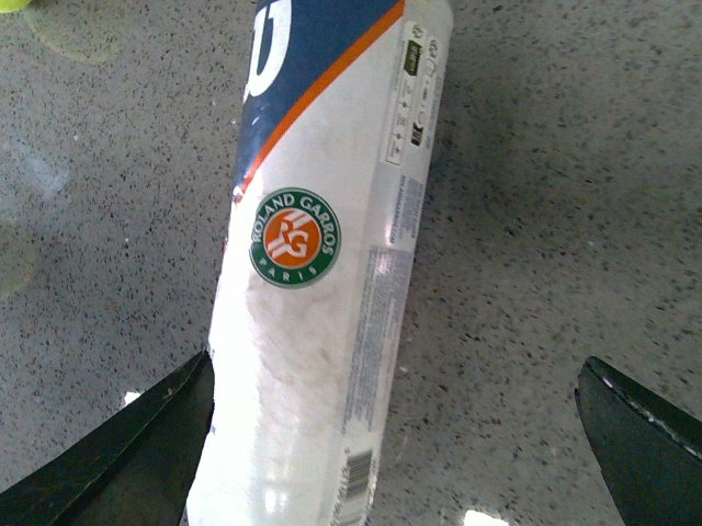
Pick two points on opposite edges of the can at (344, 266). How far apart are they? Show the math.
True size ≈ 6.4 cm
Edges: (225, 249), (411, 276)
Size in pixels = √((411 − 225)² + (276 − 249)²) = 188 px
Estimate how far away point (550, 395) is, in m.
0.175
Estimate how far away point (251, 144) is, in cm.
13.8
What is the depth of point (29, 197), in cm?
28.2
